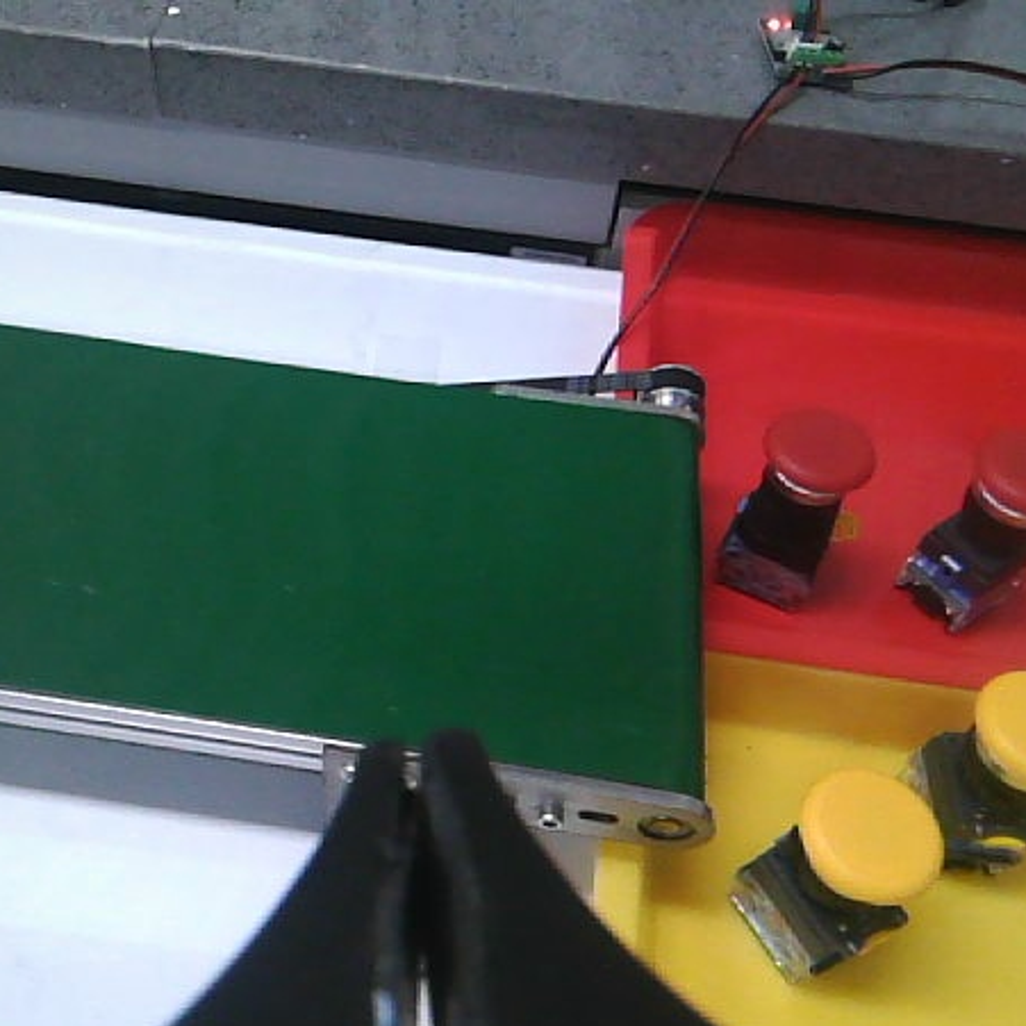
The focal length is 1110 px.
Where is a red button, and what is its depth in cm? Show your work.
Pixel: (817, 449)
Edges: (765, 452), (874, 452)
Size in the image = 874 - 765 = 109 px
Actual size ≈ 3.7 cm
Depth = focal length * actual size / size in the image = 1110 * 3.7 / 109 = 37.7 cm
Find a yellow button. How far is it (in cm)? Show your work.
Pixel: (867, 831)
Edges: (807, 857), (930, 816)
Size in the image = sqrt((930 - 807)^2 + (857 - 816)^2) = 130 px
Actual size ≈ 3.6 cm
Depth = focal length * actual size / size in the image = 1110 * 3.6 / 130 = 30.7 cm
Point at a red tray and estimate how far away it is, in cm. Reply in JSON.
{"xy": [940, 335], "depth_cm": 53.8}
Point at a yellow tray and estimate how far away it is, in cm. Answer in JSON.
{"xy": [1011, 988], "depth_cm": 34.9}
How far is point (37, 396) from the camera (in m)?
0.404
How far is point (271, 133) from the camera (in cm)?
53.2
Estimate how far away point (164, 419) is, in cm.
39.9
